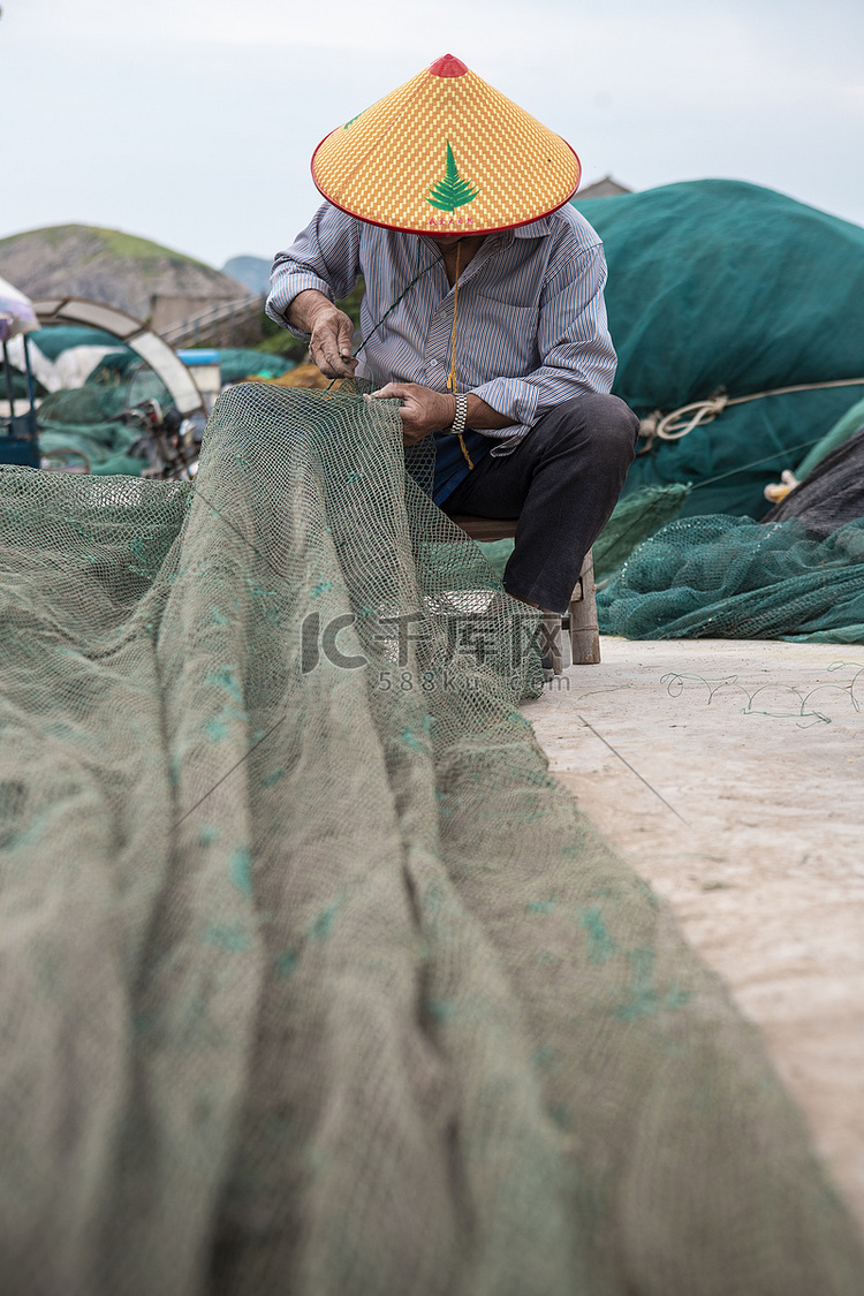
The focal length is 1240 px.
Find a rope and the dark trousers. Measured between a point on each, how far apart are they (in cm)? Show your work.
Rope: at (452, 356), depth ≈ 205.3 cm
Dark trousers: at (553, 493), depth ≈ 194.6 cm
Offset in the image plane ≈ 28.5 cm
Depth offset = 205.3 − 194.6 = 10.7 cm
Total distance = √(offset in the image plane² + depth offset²) = √(28.5² + 10.7²) = 30.4 cm
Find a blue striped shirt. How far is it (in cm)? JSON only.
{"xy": [495, 317], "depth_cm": 206.0}
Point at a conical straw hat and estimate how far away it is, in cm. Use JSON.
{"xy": [445, 158], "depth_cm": 195.6}
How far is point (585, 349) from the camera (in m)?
2.01
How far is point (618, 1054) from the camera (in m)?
1.01
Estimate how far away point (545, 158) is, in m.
1.99
